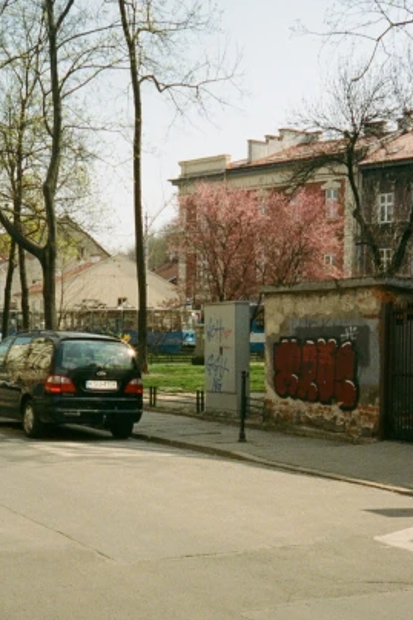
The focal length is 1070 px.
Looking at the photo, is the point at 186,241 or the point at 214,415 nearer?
the point at 214,415

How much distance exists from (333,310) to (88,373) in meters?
4.11

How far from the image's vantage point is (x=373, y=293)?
16.7m

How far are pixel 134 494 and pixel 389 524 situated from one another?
2.83 meters

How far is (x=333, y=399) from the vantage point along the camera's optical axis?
57.0 ft

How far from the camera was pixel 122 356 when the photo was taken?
1740 centimetres

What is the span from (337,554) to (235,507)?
246 cm

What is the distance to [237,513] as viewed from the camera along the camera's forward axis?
33.8 ft

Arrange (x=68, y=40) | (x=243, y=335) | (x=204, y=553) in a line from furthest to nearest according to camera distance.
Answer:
(x=68, y=40) → (x=243, y=335) → (x=204, y=553)

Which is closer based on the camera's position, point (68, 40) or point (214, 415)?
point (214, 415)

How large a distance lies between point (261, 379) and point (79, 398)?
14.8 metres

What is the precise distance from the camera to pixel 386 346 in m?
16.4

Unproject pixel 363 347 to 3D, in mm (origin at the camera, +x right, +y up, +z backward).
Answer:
(2450, -591, -16764)

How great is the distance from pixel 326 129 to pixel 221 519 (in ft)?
96.8

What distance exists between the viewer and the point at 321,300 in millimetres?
17813

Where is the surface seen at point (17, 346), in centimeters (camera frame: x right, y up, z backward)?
(-325, -62, -1848)

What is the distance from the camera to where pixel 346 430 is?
1712 centimetres

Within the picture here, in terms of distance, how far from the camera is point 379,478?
13077 millimetres

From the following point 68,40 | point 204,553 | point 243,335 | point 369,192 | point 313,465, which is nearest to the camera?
point 204,553

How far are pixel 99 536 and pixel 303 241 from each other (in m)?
52.1

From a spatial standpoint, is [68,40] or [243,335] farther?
[68,40]

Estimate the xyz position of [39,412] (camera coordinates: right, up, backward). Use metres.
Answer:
(-2.66, -1.62, -16.98)

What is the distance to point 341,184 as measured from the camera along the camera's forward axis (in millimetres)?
71133
